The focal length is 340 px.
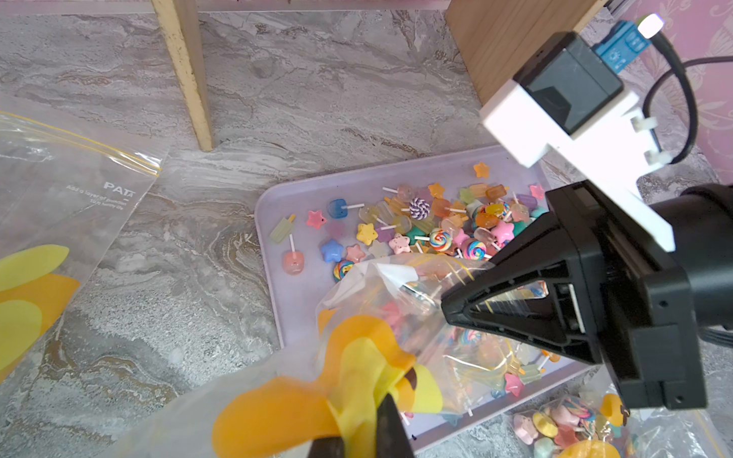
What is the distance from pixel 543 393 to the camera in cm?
37.3

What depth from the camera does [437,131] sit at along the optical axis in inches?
18.06

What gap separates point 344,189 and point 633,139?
281 mm

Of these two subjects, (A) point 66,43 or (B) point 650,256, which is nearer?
(B) point 650,256

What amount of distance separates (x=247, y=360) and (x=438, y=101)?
38.9 cm

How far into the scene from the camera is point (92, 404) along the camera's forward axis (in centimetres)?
27.5

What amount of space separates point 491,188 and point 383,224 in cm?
15.5

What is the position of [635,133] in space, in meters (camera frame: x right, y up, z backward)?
(0.117, 0.039, -0.148)

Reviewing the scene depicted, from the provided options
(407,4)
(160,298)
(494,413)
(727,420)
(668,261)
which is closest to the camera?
(668,261)

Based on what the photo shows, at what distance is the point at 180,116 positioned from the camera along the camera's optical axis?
14.79 inches

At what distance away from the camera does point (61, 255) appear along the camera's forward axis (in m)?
0.252

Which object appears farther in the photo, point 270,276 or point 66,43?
point 66,43

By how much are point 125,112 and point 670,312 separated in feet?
1.529

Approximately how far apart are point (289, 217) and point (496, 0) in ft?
1.236

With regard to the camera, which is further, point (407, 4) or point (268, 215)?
point (407, 4)

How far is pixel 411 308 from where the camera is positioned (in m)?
0.203

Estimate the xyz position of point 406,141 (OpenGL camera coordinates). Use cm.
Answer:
(5.2, 10.8, -44.1)

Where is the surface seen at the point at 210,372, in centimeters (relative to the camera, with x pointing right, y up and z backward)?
(-13.8, -11.9, -30.4)

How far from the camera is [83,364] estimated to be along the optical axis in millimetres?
282

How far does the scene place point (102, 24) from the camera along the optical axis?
0.390m

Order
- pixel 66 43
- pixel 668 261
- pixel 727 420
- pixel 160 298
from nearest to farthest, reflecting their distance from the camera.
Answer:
pixel 668 261
pixel 160 298
pixel 66 43
pixel 727 420

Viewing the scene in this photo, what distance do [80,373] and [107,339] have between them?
2.8 cm

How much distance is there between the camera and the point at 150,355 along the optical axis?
29.6 cm
